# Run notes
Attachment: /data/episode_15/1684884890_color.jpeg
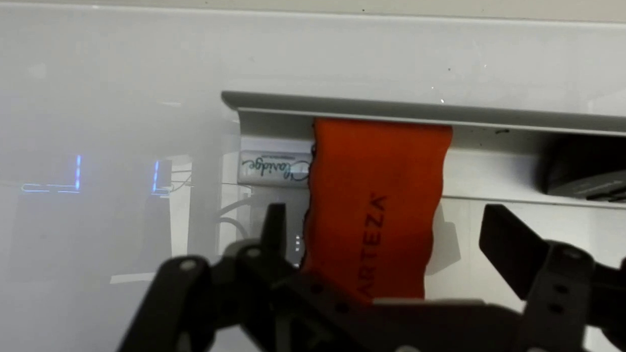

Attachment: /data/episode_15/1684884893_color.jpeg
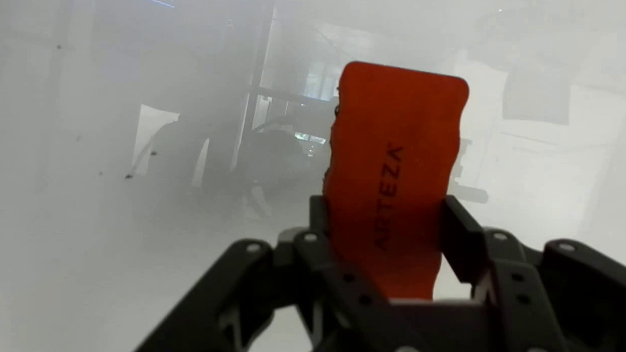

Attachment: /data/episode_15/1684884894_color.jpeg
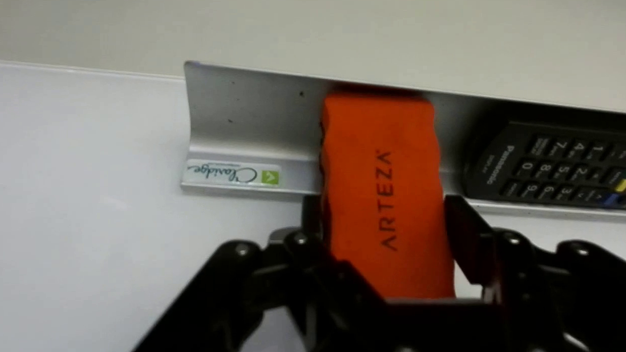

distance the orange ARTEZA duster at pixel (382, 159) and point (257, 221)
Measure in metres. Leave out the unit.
0.076
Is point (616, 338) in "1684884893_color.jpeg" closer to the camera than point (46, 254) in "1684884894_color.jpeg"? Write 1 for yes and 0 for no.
1
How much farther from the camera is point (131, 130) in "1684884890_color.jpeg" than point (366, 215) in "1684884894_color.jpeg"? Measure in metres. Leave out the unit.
0.052
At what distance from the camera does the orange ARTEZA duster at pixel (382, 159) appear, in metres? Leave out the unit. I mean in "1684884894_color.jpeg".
0.173
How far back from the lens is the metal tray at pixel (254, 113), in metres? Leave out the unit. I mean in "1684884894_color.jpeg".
0.197
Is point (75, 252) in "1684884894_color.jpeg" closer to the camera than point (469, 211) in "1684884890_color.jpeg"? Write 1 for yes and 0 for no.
1
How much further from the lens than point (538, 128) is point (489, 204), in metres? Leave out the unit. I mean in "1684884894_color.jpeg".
0.035
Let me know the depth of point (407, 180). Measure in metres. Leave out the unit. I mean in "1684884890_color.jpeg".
0.156
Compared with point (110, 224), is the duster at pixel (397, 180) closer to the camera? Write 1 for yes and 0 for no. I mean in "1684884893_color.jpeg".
1
